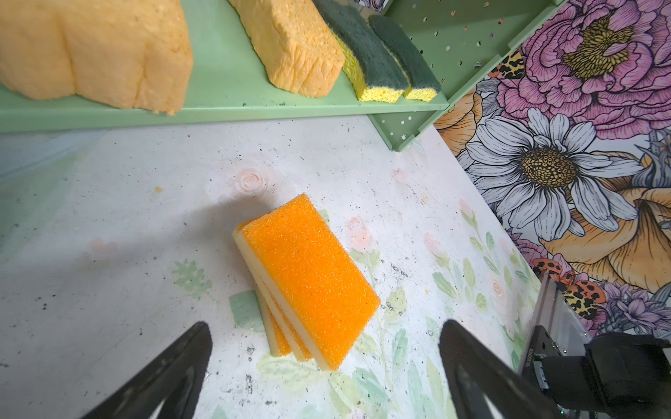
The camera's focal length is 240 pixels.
### Is the breadth of the orange-topped sponge located at (297,256) smaller than 14 centimetres? Yes or no?
yes

### The orange-topped sponge located at (297,256) — depth? Roughly is fine. Tell me briefly.
Approximately 19 centimetres.

### How long would the orange-topped sponge located at (297,256) be if I held it up to a ruler? Roughly is fine. Tell me briefly.
11 centimetres end to end.

